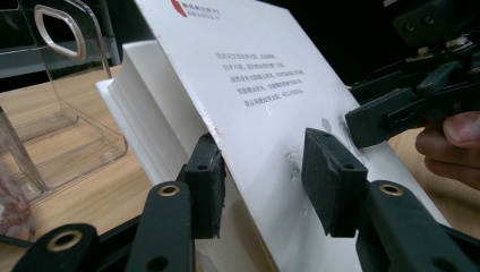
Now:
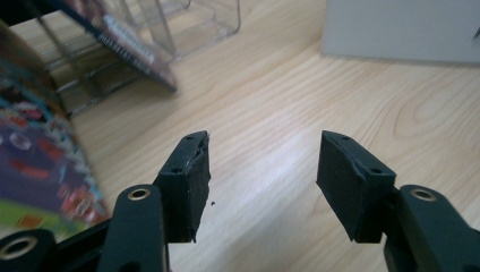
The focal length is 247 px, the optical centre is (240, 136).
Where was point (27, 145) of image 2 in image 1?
out of view
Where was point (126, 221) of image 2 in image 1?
on the gripper
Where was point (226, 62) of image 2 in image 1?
[106, 195]
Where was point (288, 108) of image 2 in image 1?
hidden
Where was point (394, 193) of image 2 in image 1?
on the gripper
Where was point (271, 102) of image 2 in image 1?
hidden
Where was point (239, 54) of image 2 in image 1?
[122, 184]
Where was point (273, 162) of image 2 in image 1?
out of view
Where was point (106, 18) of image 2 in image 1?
out of view
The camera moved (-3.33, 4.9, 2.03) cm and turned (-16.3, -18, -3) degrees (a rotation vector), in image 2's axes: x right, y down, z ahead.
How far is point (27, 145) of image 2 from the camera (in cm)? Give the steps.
Match in image 1: out of view, so can't triangulate
Depth by eye ≈ 11.8 cm
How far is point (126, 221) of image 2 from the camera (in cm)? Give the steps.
Match in image 1: it moves with the camera, so can't triangulate
Depth by eye ≈ 5.7 cm
